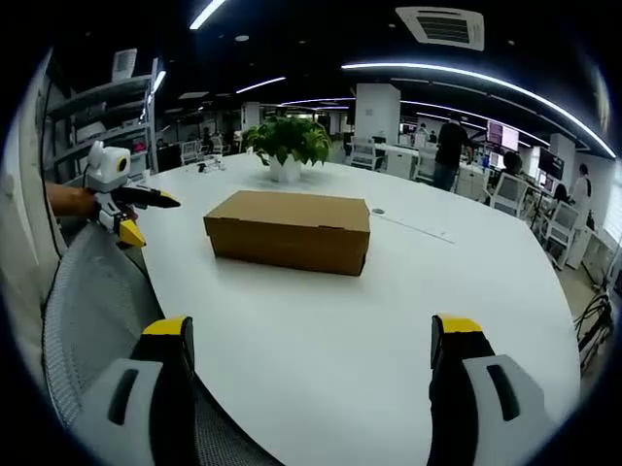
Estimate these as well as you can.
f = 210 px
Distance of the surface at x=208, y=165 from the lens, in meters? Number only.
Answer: 1.272
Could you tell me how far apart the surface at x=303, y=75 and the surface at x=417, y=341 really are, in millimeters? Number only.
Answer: 5978
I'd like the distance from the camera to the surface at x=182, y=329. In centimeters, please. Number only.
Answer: 8.0
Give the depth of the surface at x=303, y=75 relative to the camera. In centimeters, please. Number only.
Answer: 435.6
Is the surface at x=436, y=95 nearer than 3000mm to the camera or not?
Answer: no
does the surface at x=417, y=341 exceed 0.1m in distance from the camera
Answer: yes
